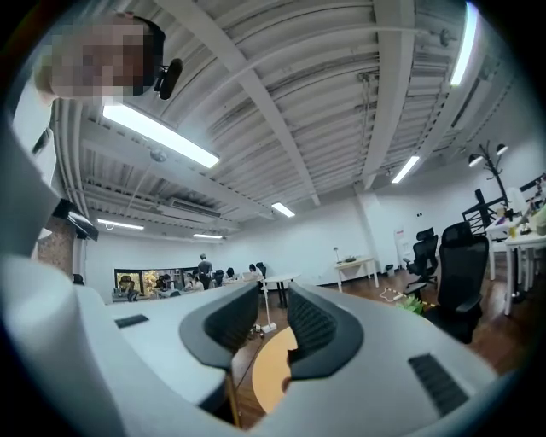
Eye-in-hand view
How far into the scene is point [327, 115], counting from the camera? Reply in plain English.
Seen from the camera, point [327, 115] lies at a depth of 1.486 m.
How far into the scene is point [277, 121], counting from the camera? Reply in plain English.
Seen from the camera, point [277, 121] lies at a depth of 1.295 m.
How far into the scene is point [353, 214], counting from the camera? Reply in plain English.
Seen from the camera, point [353, 214] lies at a depth of 3.719 m.
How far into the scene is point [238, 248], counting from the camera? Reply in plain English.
Seen from the camera, point [238, 248] lies at a depth of 5.397 m.
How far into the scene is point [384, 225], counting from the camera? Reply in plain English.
Seen from the camera, point [384, 225] lies at a depth of 3.097 m.
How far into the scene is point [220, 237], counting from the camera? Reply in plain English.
Seen from the camera, point [220, 237] lies at a depth of 5.071 m.
